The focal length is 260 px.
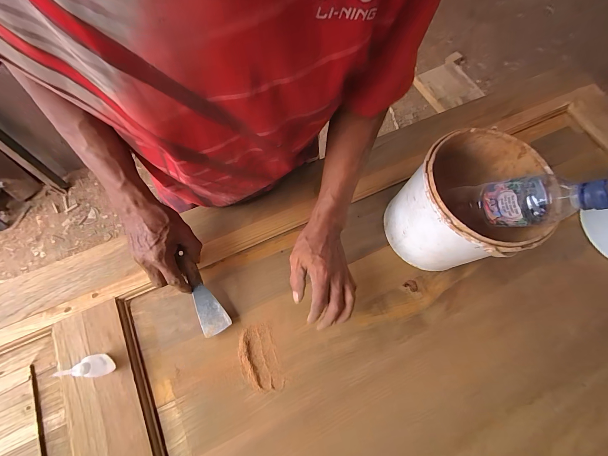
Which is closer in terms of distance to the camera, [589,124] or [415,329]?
[415,329]

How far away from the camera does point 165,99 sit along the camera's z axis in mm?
223

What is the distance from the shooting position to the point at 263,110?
9.90 inches

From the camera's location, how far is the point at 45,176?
1.27 m

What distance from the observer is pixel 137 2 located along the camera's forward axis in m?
0.15

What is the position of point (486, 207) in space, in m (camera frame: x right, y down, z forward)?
(0.250, -0.028, 0.355)

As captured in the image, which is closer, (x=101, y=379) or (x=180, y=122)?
(x=180, y=122)

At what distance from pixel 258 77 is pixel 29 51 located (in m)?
0.17

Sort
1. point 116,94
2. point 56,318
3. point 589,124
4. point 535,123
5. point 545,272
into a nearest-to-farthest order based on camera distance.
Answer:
point 116,94 → point 56,318 → point 545,272 → point 589,124 → point 535,123

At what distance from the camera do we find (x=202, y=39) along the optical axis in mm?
176

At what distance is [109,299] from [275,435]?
353 mm

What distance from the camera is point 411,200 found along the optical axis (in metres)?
0.40

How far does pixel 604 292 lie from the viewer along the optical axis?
1.582 ft

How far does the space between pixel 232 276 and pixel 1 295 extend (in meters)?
0.38

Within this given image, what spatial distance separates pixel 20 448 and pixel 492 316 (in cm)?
76.6

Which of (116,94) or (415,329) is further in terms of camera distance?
(415,329)

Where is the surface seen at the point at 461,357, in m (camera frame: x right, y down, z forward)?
(0.271, 0.223, 0.447)

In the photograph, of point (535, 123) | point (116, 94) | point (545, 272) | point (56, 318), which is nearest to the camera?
point (116, 94)

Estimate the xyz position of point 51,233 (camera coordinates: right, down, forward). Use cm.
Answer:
(-124.6, 2.6, 128.6)

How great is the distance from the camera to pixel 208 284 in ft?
1.51

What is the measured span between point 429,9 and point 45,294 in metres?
0.66

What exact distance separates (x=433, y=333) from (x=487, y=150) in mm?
320

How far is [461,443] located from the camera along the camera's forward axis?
41.1 centimetres
